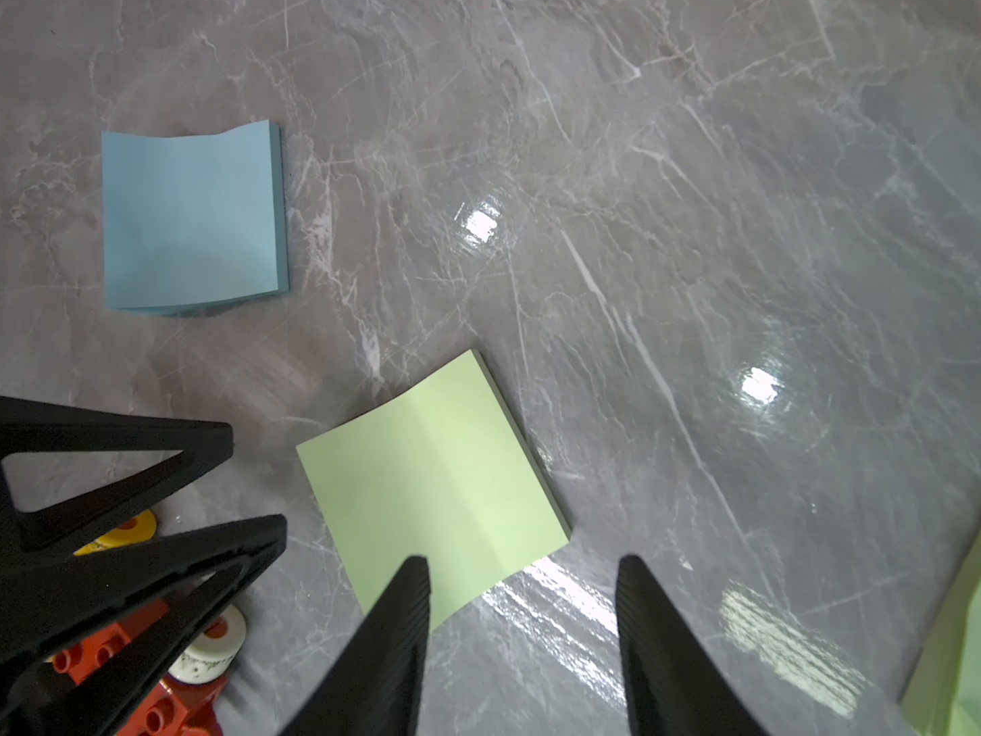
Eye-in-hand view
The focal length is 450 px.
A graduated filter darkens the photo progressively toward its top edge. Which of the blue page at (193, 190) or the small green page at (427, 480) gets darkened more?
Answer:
The blue page
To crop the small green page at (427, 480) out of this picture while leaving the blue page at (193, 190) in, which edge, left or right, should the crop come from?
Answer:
Right
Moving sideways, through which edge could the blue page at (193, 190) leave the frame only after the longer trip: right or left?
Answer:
Right
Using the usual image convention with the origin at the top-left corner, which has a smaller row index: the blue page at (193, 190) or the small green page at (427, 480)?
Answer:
The blue page
